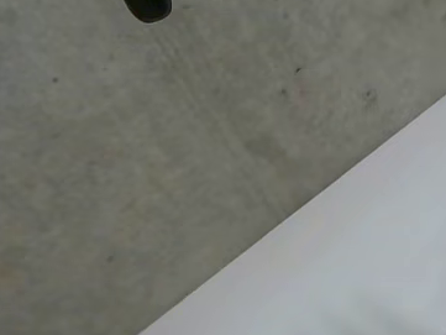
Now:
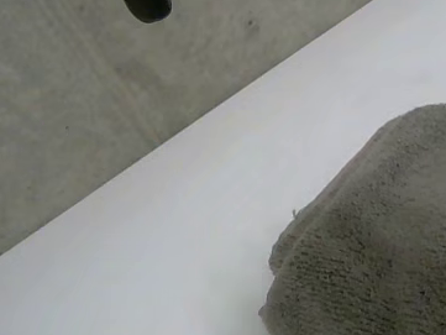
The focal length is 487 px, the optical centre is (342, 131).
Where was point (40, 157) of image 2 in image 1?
[180, 232]
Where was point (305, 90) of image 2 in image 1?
[434, 157]
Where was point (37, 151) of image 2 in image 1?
[178, 227]
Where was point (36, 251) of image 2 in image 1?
[179, 326]
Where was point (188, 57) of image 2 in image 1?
[311, 131]
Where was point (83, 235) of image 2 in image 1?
[224, 310]
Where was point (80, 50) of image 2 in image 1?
[216, 129]
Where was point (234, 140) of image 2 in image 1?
[366, 211]
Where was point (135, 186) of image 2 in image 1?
[269, 259]
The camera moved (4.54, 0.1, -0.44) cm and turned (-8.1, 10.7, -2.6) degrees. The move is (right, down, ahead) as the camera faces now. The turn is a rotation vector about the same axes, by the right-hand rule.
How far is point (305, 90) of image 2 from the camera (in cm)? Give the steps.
Match in image 1: (434, 157)
Lens distortion: small
Without the rotation = (434, 157) rotated by (8.1, -10.7, 2.6) degrees = (342, 90)
Parallax in x = 342 - 305 = 37 px
Pixels from centre = 342 - 342 = 0 px
Depth = (focal length · move right - pixels from centre · move ahead) / parallax = (487 · 4.54 - 0 · (-0.44)) / 37 = (2210.98 - 0) / 37 = 2210.98 / 37 = 59.8 cm
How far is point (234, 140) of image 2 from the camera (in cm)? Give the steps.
Match in image 1: (366, 211)
Lens distortion: small
Without the rotation = (366, 211) rotated by (8.1, -10.7, 2.6) degrees = (273, 141)
Parallax in x = 273 - 234 = 39 px
Pixels from centre = 273 - 342 = -69 px
Depth = (focal length · move right - pixels from centre · move ahead) / parallax = (487 · 4.54 - (-69) · (-0.44)) / 39 = (2210.98 - 30.36) / 39 = 2180.62 / 39 = 55.9 cm
